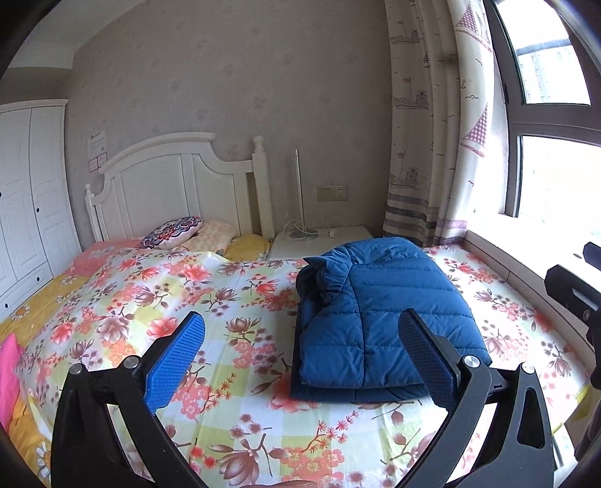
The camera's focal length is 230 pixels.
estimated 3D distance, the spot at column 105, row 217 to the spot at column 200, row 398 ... 1.815m
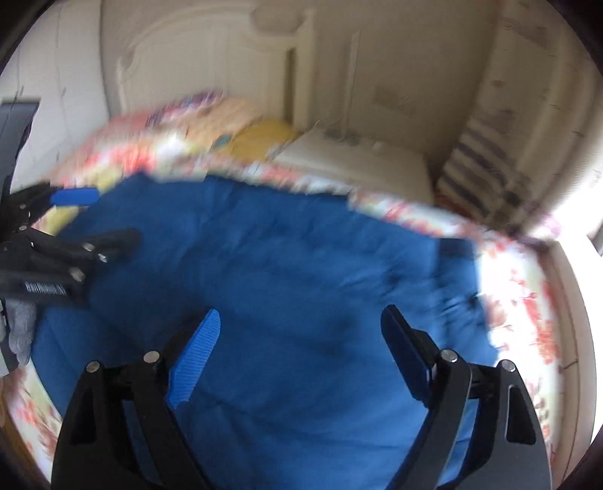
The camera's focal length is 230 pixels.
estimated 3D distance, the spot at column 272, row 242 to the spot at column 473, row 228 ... 0.330m
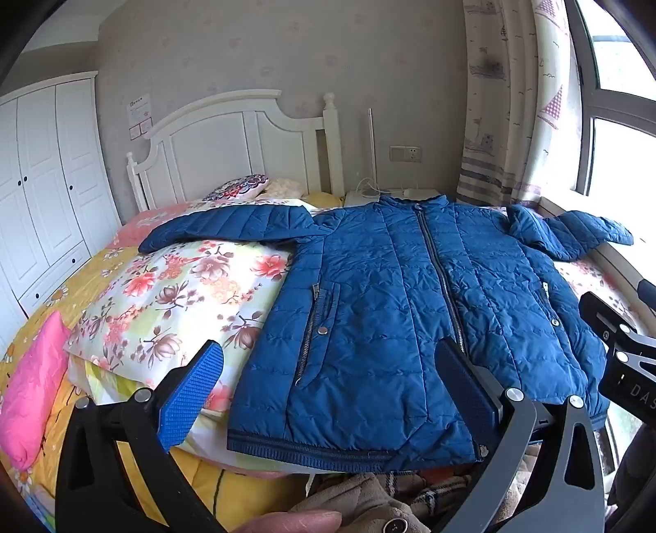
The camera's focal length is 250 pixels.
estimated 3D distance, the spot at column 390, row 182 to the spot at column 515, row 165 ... 0.734m
